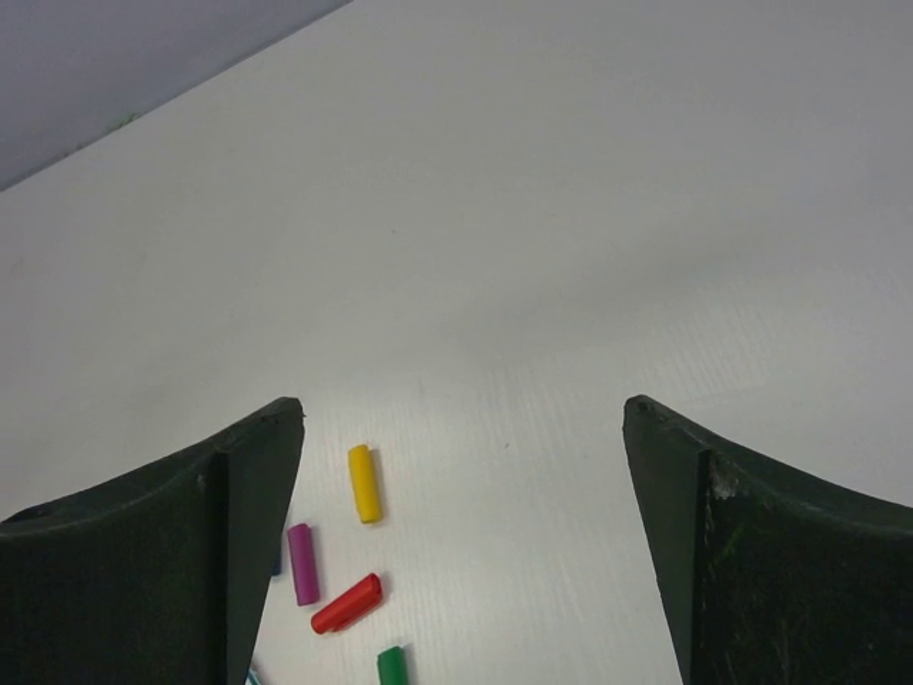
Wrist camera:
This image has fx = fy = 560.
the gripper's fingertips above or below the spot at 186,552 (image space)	Above
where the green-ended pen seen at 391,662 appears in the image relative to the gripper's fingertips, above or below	Below
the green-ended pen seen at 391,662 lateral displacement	Left: 3.5 cm
